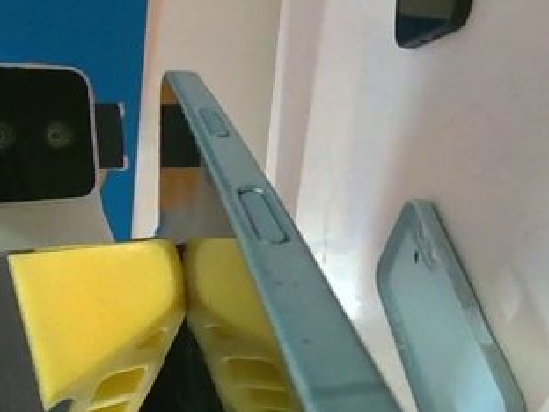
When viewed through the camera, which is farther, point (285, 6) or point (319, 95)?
point (285, 6)

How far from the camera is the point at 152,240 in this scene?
0.492ft

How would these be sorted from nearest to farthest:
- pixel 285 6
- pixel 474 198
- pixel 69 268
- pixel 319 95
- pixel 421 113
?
pixel 69 268 < pixel 474 198 < pixel 421 113 < pixel 319 95 < pixel 285 6

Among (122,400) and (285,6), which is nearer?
(122,400)

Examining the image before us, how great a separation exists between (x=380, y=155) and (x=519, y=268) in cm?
17.5

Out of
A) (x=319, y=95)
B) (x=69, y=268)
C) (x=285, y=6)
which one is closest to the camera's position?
(x=69, y=268)

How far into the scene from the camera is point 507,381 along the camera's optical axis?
30.4 centimetres

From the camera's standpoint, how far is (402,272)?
1.342 ft

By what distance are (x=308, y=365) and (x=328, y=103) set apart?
0.52m

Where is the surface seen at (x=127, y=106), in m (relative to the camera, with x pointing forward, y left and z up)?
(0.771, 0.159, 0.107)

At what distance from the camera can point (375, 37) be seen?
489 mm

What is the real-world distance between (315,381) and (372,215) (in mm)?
412

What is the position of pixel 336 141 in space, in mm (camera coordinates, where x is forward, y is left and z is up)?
(547, -50, 50)

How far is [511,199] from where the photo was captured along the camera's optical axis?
0.32m

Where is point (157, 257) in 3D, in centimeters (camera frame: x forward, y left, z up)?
(14.8, 2.5, -1.1)

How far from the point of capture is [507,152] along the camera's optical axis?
1.069ft

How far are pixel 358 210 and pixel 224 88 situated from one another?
0.35 meters

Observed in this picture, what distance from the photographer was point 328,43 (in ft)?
1.92

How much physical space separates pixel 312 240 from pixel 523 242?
0.29 meters

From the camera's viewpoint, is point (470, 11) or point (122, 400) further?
point (470, 11)

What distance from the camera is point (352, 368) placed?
0.07 metres

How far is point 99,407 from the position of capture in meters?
0.15
